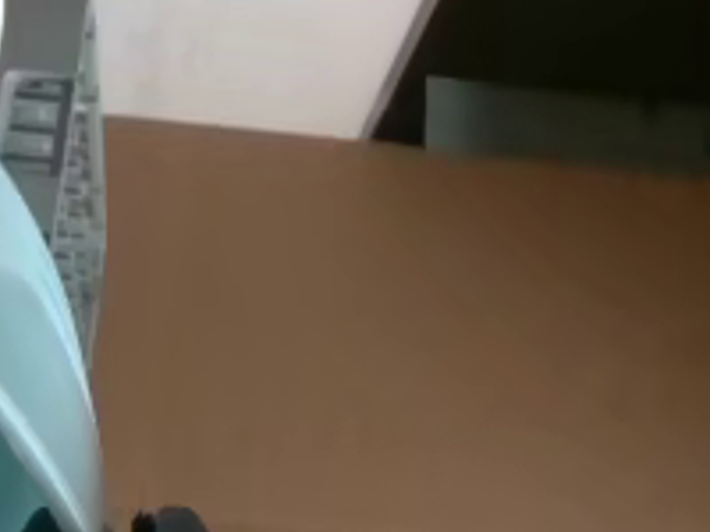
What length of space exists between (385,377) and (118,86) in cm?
40.6

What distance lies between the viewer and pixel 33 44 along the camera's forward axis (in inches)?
25.88

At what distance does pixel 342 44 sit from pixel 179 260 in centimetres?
30.2

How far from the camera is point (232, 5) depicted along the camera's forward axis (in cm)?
99.9

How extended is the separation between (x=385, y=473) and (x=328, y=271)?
0.213 meters

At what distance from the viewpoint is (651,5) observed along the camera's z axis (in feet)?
3.578

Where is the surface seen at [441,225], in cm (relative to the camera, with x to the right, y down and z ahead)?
(8.7, -4.6, 129.1)

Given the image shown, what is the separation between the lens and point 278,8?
3.308 ft

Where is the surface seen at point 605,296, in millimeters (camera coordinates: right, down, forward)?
(253, 28, 1297)

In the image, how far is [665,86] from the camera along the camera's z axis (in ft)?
4.060

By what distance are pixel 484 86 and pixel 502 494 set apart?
40.7 centimetres

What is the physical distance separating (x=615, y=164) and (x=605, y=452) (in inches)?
12.34

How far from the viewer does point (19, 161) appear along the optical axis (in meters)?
0.633

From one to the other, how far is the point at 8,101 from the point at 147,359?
57.4 cm

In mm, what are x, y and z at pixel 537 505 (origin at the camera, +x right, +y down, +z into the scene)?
(171, 234, 1227)

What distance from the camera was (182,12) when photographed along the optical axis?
1.011m

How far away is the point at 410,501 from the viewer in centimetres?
120.4

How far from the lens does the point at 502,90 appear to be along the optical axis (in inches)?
48.00
